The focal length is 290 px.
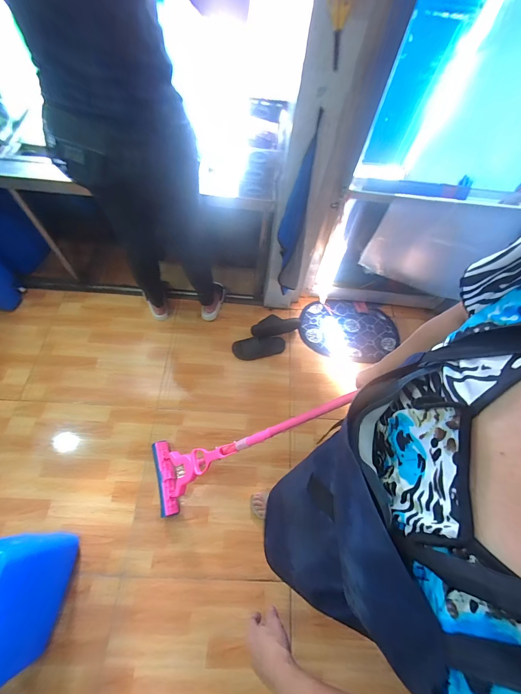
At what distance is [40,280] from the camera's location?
5.523 ft

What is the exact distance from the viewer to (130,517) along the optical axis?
113.6 cm

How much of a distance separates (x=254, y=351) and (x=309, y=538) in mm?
1038

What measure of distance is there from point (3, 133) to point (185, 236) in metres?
0.82

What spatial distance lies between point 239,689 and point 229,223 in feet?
5.57

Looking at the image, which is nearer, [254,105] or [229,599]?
[254,105]

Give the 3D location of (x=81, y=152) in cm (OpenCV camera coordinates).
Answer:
(-43.6, -47.4, 70.0)

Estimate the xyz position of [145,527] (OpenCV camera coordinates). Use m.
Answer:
(-0.449, 0.706, 1.129)

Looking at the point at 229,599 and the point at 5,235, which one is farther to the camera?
the point at 5,235

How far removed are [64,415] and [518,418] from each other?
1.58 meters

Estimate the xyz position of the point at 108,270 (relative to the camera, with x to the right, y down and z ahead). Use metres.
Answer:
(-1.045, -0.527, 1.988)

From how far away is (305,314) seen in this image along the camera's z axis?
5.524ft

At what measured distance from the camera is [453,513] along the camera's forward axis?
0.19 metres

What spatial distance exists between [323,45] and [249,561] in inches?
62.52

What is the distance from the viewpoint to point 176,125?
0.77m

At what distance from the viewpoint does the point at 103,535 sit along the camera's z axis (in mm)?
1104

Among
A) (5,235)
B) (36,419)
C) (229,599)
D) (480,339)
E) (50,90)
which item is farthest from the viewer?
(5,235)

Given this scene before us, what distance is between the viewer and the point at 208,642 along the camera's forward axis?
988 millimetres

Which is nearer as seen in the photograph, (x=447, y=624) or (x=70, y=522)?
(x=447, y=624)

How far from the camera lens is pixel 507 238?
1193mm

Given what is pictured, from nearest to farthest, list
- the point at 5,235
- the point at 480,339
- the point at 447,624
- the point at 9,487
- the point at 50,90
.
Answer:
1. the point at 447,624
2. the point at 480,339
3. the point at 50,90
4. the point at 9,487
5. the point at 5,235

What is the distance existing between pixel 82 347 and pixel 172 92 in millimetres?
1235

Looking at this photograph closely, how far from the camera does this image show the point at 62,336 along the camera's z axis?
151.8 cm
